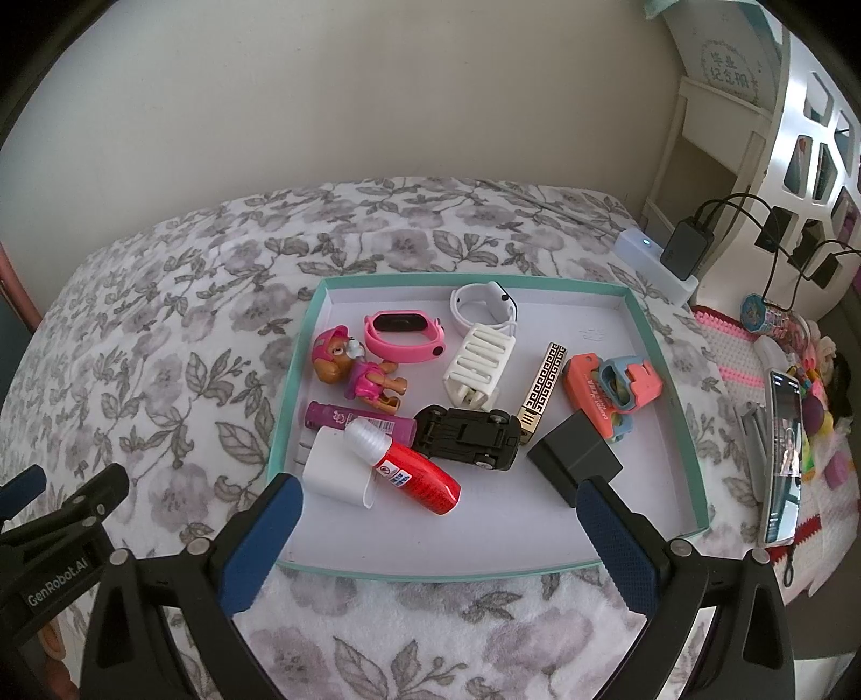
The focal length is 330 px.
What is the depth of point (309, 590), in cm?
16.8
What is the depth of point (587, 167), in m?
0.450
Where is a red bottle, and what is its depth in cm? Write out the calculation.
Position in the image: (404, 467)
Edges: (346, 426), (455, 504)
Size in pixels = sqrt((455 - 346)^2 + (504 - 426)^2) = 134 px
Actual size: about 7.6 cm
Distance = focal length * actual size / size in pixels = 330 * 7.6 / 134 = 18.7 cm
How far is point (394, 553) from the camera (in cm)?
18.4
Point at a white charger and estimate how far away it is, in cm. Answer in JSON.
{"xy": [635, 246], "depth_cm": 32.6}
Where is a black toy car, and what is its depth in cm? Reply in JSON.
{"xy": [479, 438], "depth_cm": 18.9}
